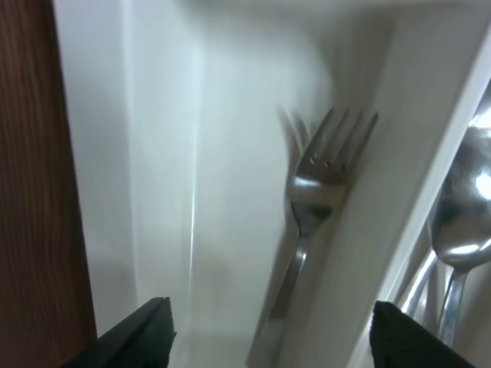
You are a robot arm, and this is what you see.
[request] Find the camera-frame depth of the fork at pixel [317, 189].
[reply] Estimated at 16.4 cm.
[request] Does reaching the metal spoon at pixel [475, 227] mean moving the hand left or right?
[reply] Right, judging by the image.
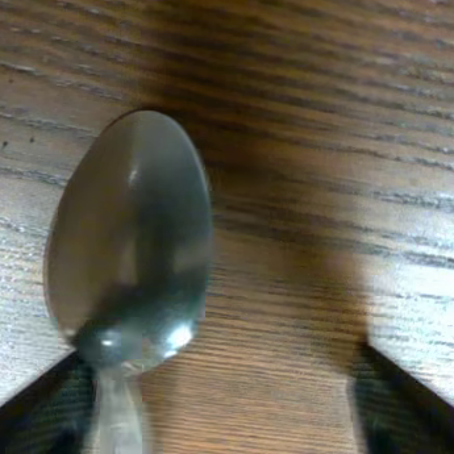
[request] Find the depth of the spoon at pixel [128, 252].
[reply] Estimated at 7.2 cm.
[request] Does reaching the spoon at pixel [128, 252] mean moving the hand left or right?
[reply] Left, judging by the image.
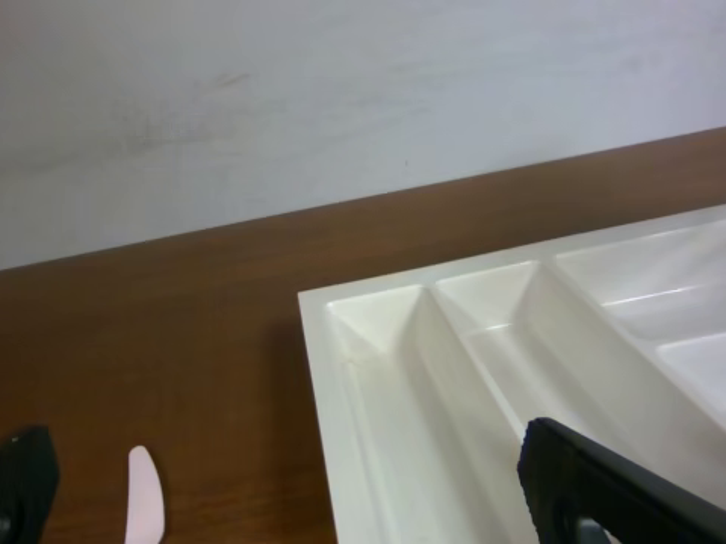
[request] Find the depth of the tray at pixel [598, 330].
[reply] Estimated at 28.3 cm.
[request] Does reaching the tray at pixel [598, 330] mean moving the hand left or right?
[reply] Right, judging by the image.
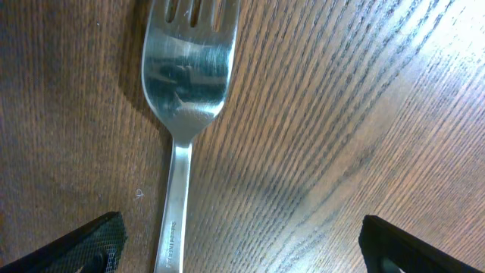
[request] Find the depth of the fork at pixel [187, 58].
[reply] Estimated at 8.3 cm.
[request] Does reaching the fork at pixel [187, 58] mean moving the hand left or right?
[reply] Left, judging by the image.
